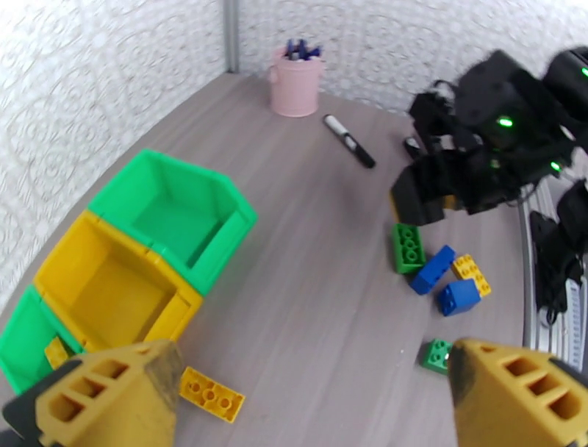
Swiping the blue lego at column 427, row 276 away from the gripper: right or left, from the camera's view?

right

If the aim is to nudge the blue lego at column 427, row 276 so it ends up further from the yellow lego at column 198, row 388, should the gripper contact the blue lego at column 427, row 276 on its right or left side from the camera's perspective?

left

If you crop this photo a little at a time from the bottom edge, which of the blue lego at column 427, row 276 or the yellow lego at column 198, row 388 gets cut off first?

the yellow lego

